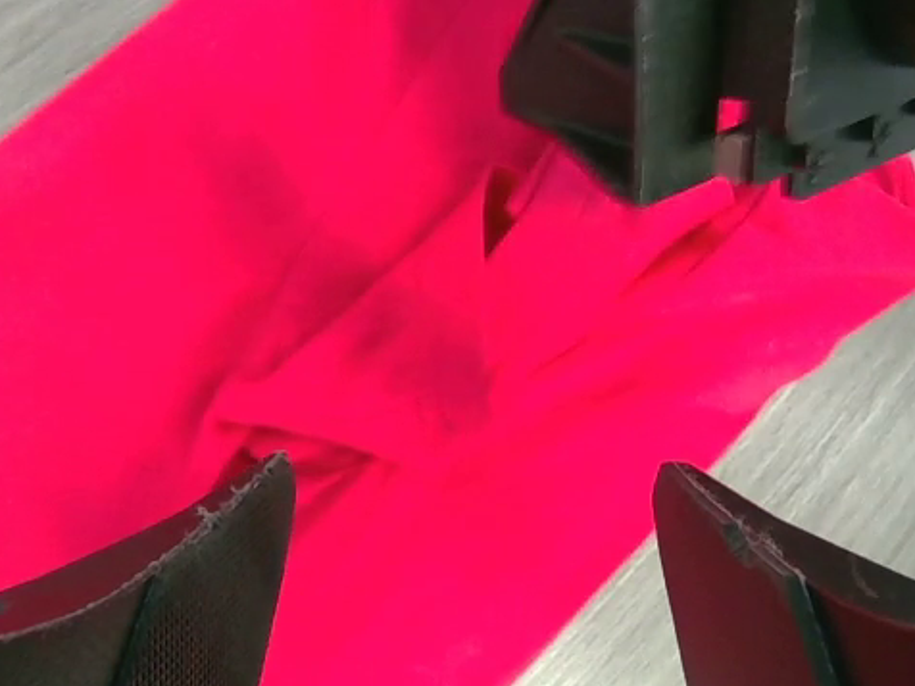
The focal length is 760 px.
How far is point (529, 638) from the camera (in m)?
0.241
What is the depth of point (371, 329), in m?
0.223
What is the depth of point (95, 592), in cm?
8.1
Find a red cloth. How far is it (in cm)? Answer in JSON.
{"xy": [212, 266], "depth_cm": 21.1}
